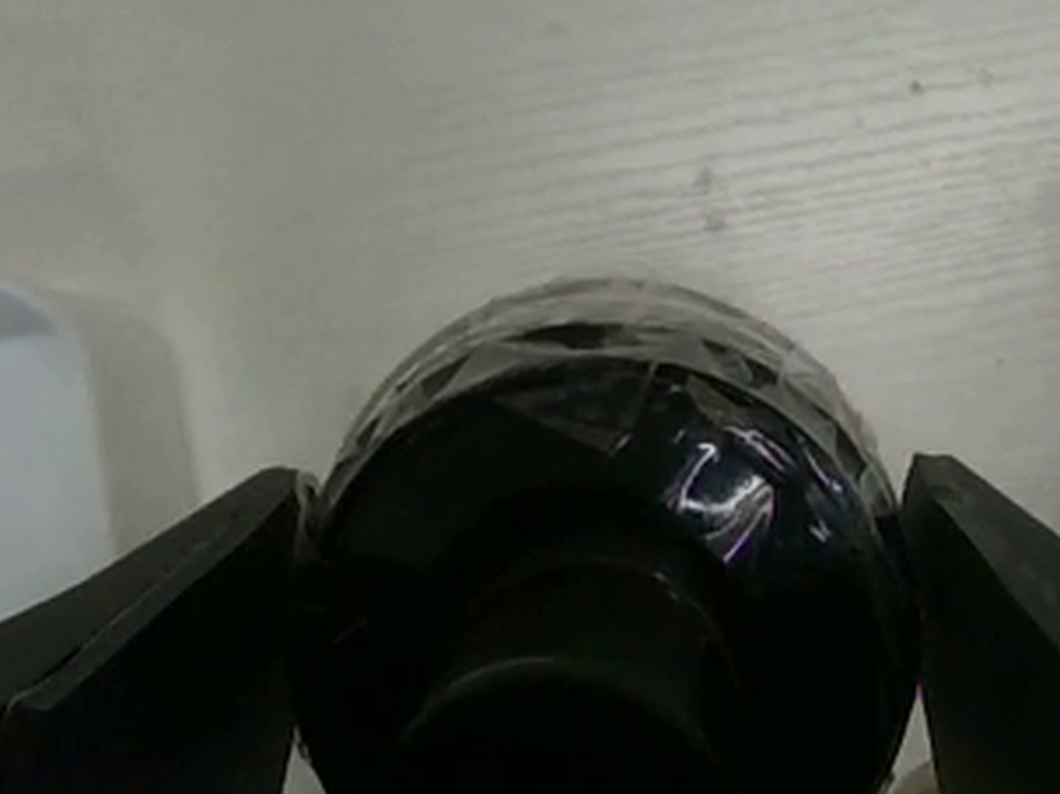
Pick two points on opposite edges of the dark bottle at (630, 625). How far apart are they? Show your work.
Actual size: about 5.9 cm
Opposite edges: (318, 775), (893, 501)
Size in the image = sqrt((893 - 318)^2 + (775 - 501)^2) = 637 px
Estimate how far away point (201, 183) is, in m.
0.256
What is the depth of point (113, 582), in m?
0.108
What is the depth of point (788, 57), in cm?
25.9
